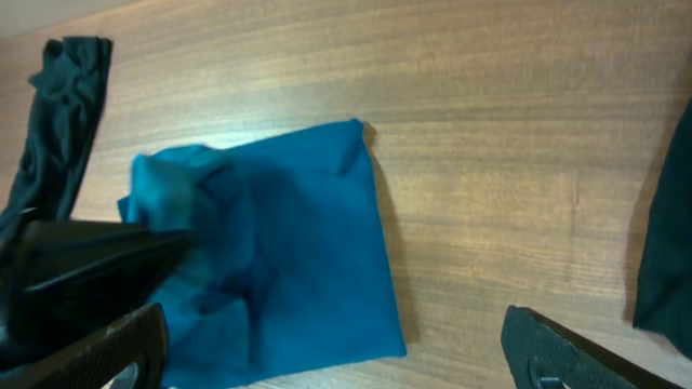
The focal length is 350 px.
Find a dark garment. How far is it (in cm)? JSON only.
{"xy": [664, 292], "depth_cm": 24.9}
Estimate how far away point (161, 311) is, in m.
0.092
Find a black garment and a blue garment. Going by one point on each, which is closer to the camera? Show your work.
Black garment: pixel (68, 82), depth ≈ 53.6 cm
Blue garment: pixel (277, 300), depth ≈ 34.5 cm
Comparison: 34.5 < 53.6
Answer: blue garment
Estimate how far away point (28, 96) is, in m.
0.625
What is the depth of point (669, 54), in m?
0.280
